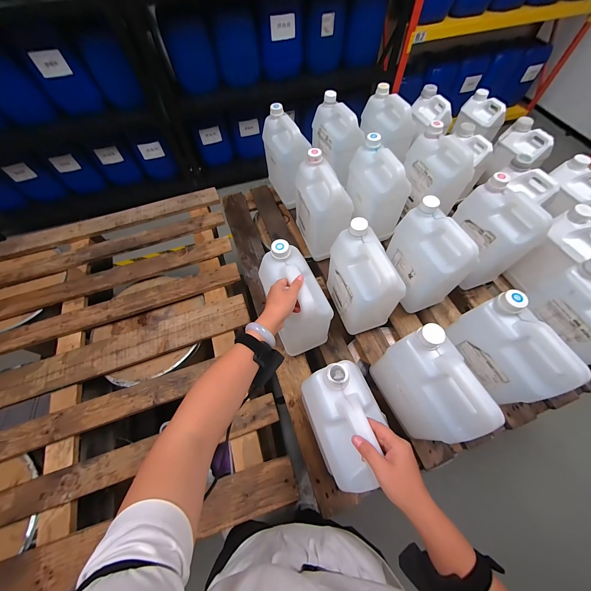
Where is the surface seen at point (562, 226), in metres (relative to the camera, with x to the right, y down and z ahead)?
(0.693, -0.180, 0.660)

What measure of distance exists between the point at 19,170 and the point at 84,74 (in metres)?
0.859

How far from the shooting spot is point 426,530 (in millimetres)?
310

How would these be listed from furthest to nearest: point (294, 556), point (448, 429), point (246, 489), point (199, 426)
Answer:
1. point (246, 489)
2. point (448, 429)
3. point (294, 556)
4. point (199, 426)

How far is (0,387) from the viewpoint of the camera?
2.486ft

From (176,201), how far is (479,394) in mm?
1206

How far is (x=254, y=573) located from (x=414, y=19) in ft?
8.083

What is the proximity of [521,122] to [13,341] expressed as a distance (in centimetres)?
184.7

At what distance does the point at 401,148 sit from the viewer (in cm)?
89.5

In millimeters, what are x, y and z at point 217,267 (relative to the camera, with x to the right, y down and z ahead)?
(-279, -100, 914)

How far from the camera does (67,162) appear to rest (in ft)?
5.808

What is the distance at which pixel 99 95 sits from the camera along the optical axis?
152.5cm

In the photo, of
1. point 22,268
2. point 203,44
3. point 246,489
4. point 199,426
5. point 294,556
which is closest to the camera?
point 199,426

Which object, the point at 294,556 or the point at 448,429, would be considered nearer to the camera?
the point at 294,556

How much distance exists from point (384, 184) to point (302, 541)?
79.9cm

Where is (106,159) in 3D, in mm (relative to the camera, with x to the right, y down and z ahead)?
(-1322, -953, 1775)

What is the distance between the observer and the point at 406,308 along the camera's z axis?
76.4 cm

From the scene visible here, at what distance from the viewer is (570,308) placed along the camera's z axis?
1.793 feet

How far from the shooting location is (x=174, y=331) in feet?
2.650

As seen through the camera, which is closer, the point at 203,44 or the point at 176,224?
the point at 176,224

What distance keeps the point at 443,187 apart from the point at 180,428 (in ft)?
2.835

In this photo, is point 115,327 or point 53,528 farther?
point 115,327

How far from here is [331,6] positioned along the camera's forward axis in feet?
4.853
